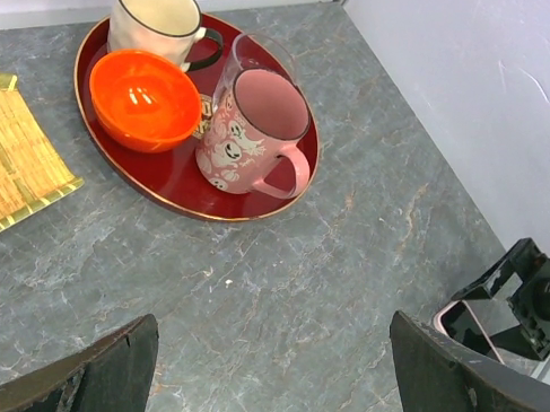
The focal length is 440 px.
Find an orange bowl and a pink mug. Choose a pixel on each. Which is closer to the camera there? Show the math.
Orange bowl: at (148, 104), depth ≈ 47.1 cm
Pink mug: at (261, 121), depth ≈ 42.3 cm
Comparison: 42.3 < 47.1
Closer to the camera: pink mug
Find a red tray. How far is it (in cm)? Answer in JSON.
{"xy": [167, 177], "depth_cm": 48.4}
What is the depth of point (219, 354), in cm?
44.8
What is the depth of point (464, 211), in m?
0.746
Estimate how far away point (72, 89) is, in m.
0.474
